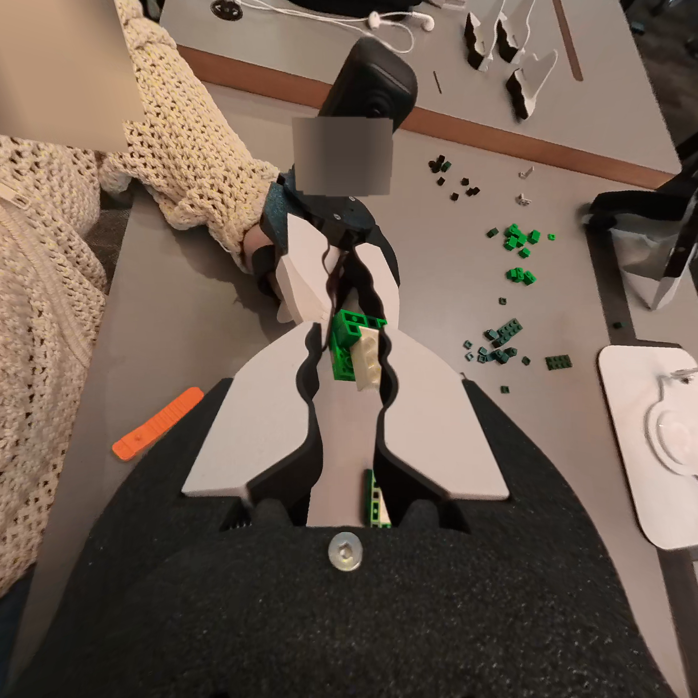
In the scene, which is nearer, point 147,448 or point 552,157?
point 147,448

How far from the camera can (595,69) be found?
48.9cm

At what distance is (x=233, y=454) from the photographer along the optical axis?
0.227ft

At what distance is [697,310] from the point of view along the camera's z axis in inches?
16.98

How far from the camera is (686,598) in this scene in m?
0.307

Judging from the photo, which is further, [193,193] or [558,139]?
[558,139]

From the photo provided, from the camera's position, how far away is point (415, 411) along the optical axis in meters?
0.082

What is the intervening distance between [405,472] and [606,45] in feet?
2.796

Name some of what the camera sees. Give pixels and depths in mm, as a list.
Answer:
- cream brick (368, 358): 140 mm
- orange brick separator (158, 423): 238 mm

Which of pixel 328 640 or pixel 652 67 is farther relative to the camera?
pixel 652 67

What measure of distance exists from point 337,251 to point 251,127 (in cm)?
24.6

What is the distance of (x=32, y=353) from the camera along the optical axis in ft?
0.639

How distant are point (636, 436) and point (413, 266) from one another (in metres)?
0.328

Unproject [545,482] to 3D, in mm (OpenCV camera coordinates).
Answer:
(43, 29, 64)

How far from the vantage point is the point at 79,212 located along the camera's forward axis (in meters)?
0.238

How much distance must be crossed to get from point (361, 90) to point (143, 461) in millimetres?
207

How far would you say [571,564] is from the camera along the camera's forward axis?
0.052 meters

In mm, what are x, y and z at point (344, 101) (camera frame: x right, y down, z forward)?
(-3, -146, 173)
